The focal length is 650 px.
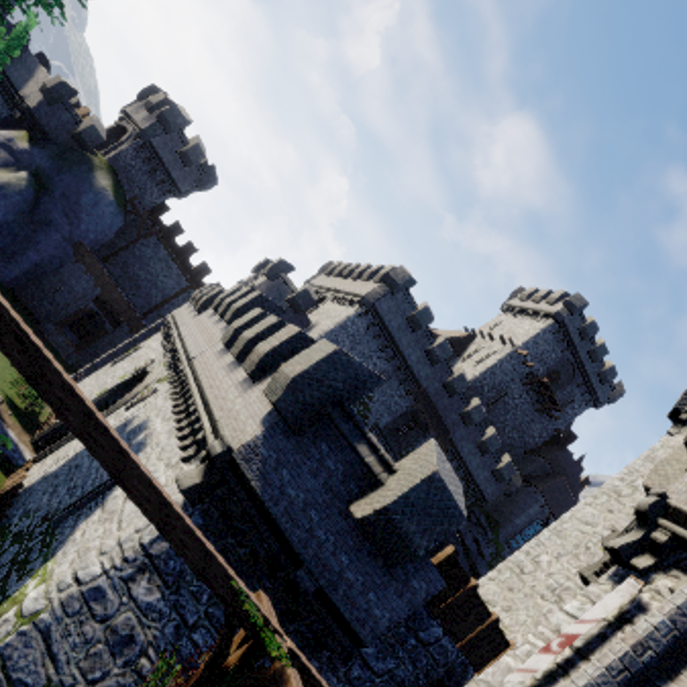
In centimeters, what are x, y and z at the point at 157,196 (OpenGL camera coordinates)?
(-1461, 1131, -5652)

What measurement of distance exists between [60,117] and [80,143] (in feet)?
7.17

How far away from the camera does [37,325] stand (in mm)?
48929

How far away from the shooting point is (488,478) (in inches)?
2063

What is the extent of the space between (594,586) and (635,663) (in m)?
2.49

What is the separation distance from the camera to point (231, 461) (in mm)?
13788

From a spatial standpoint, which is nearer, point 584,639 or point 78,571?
point 584,639

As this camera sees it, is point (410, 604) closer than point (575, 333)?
Yes

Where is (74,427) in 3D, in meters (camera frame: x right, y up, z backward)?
(-3.08, -1.03, -7.85)

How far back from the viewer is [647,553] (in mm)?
10792

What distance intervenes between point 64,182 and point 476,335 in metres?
37.9

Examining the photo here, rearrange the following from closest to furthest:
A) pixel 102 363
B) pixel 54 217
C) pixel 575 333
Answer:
pixel 102 363
pixel 54 217
pixel 575 333

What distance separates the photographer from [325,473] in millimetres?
13222

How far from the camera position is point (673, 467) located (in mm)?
14461

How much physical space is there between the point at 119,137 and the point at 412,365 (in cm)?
2986

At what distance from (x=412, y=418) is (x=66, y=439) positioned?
29247 millimetres

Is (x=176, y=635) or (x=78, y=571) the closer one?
(x=176, y=635)

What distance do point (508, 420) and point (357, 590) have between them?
49.0m

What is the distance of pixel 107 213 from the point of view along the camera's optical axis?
51.4 m

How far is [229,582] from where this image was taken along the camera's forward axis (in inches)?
337

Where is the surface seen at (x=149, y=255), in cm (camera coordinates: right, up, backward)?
(-1595, 685, -5834)

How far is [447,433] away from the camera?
5067 cm

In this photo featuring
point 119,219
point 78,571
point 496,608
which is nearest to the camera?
point 78,571
